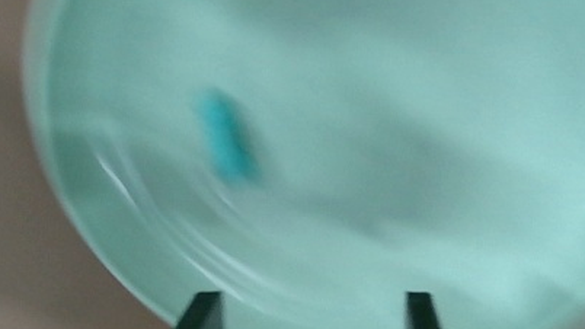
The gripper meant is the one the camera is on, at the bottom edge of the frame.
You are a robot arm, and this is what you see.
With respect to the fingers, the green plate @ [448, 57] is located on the right.
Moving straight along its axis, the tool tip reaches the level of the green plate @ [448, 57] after 2.3 cm.
